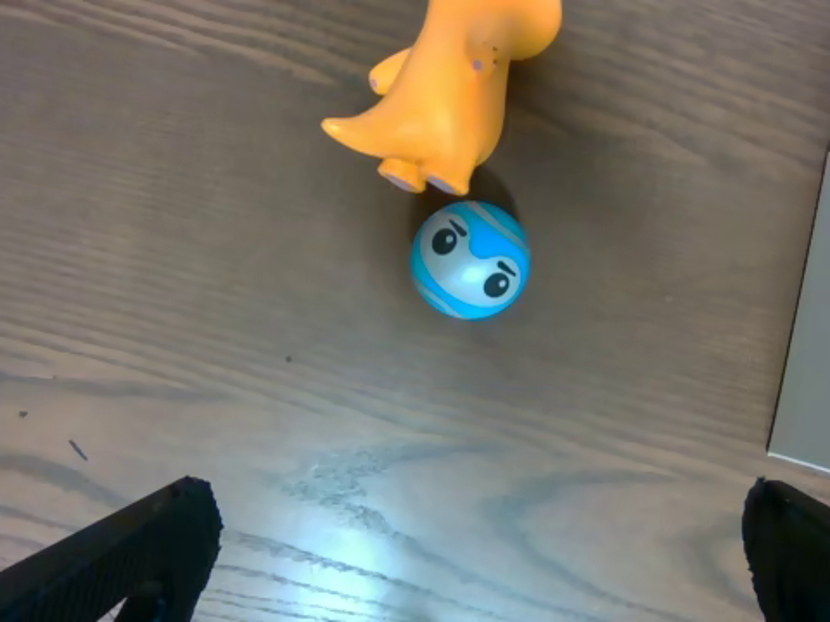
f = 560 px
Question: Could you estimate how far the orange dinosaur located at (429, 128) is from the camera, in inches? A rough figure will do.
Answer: Around 10 in

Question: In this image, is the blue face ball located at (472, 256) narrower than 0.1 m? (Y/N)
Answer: Y

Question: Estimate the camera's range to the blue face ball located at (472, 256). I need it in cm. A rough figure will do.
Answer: Around 25 cm

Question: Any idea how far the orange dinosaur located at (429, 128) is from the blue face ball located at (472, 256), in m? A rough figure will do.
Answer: Around 0.06 m

